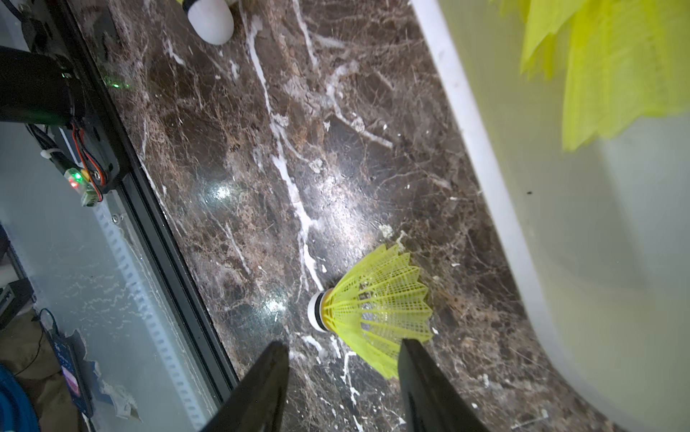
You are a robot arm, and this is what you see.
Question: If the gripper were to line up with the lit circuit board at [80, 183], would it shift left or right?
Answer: Left

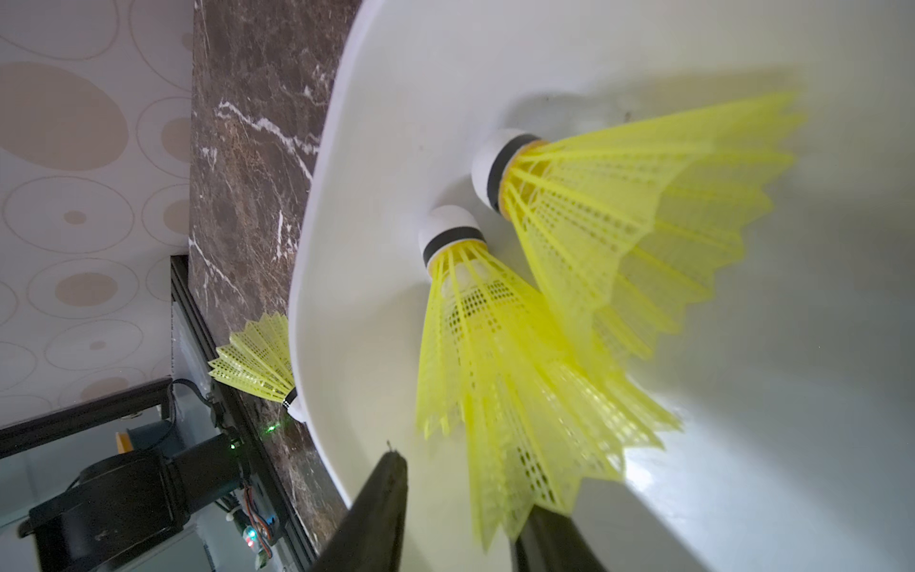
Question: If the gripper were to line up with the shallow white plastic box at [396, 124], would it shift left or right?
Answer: Left

